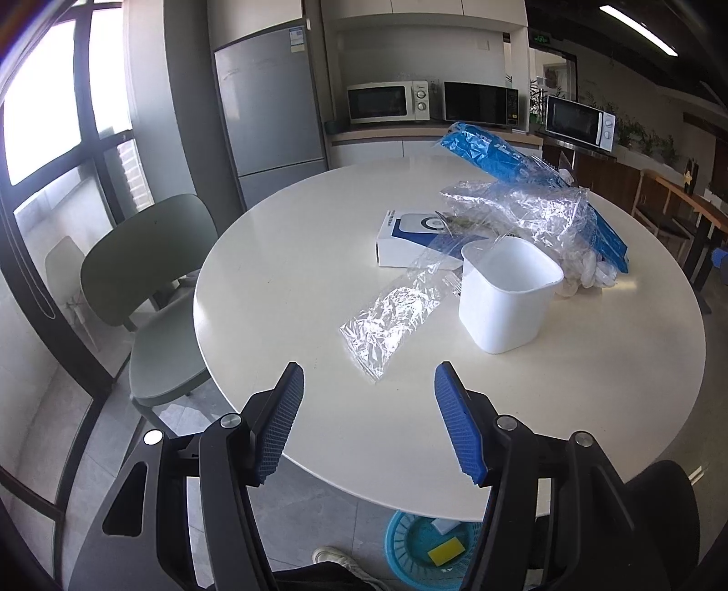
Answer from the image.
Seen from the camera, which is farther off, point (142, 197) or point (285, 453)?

point (142, 197)

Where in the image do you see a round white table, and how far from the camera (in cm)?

(318, 254), 30.9 cm

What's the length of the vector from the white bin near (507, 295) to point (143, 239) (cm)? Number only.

95.9

